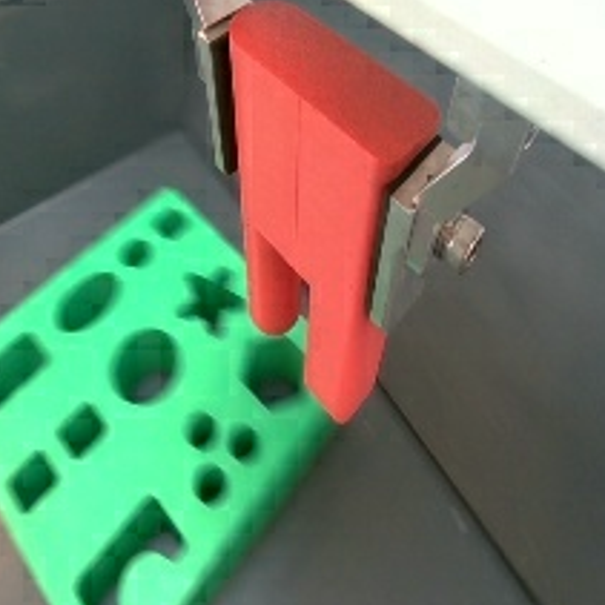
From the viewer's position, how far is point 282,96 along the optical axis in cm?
11.6

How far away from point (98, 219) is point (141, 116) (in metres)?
0.11

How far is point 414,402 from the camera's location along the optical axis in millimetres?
383

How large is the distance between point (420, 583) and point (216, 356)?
200 mm

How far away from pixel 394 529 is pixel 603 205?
23.2cm

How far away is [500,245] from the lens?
0.35m

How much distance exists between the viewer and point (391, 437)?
1.268 feet

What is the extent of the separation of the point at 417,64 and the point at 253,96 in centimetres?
30.6

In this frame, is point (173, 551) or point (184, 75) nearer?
point (173, 551)

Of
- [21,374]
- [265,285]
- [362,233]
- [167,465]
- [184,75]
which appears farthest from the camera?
[184,75]

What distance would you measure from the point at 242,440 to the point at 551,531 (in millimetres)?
230

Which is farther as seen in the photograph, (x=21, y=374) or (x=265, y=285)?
(x=21, y=374)

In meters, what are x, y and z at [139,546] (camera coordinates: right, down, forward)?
(-0.118, 0.132, 0.317)

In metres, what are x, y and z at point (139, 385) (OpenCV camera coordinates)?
(-0.143, 0.055, 0.386)

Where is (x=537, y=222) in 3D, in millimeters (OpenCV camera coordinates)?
(175, -45, 336)

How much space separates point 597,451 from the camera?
31.1cm

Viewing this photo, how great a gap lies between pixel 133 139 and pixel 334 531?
399mm

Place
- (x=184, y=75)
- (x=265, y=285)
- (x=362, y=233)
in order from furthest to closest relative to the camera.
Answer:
1. (x=184, y=75)
2. (x=265, y=285)
3. (x=362, y=233)

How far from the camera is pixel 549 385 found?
1.078 feet

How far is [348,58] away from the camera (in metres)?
0.12

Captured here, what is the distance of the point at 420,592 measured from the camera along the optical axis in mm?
331

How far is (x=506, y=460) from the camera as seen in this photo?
342mm

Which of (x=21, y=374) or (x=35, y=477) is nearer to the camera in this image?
(x=35, y=477)
